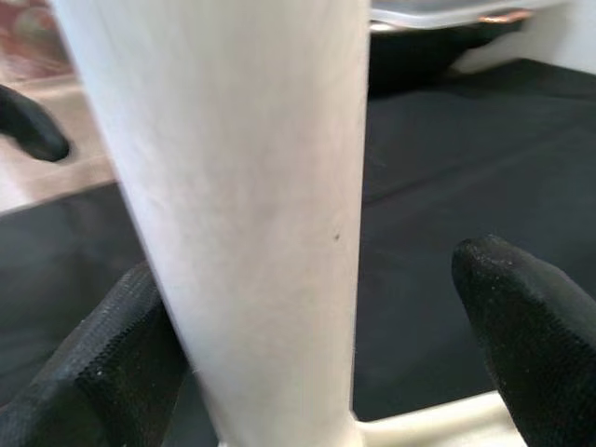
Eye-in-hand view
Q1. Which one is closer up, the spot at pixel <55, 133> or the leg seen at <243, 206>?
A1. leg seen at <243, 206>

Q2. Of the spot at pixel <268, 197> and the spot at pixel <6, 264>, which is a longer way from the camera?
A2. spot at pixel <6, 264>

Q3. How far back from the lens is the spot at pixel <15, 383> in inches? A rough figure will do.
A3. 8

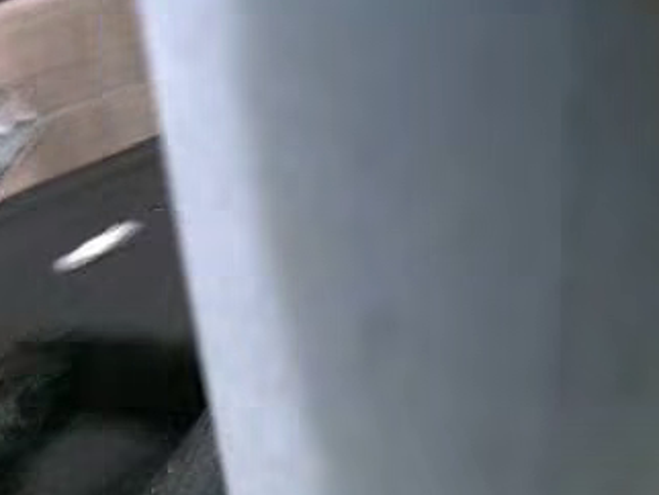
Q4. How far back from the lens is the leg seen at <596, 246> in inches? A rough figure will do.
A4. 2

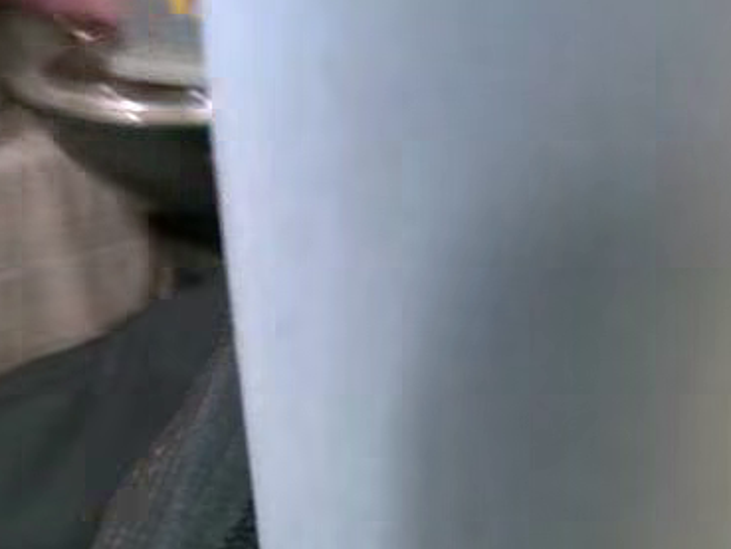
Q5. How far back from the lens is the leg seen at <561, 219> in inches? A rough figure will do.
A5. 2

